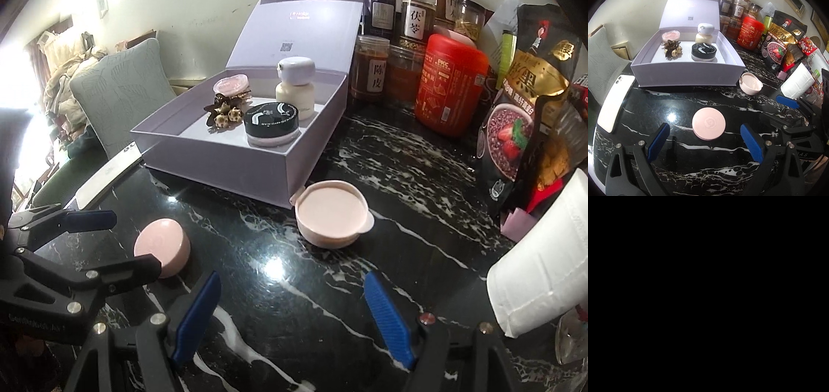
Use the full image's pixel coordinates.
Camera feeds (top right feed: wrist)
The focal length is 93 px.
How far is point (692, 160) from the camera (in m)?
0.115
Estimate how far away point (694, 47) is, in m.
0.216
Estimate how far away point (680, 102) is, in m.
0.167
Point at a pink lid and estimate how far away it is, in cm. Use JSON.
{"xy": [708, 125], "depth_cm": 12.9}
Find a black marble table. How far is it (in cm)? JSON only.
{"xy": [663, 105], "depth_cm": 15.8}
